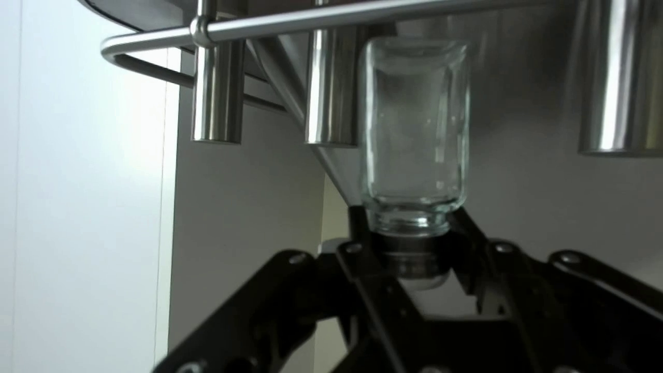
What's the distance between the point at (298, 226) and the point at (409, 91)? Give it in inches. A rough figure will do.
Answer: About 19 in
Range to the point at (258, 271)? Give it in inches. A rough figure will do.
Answer: About 4 in
At what distance from the camera does the point at (309, 256) appear? Give it in inches. A rough figure will do.
Answer: About 5 in
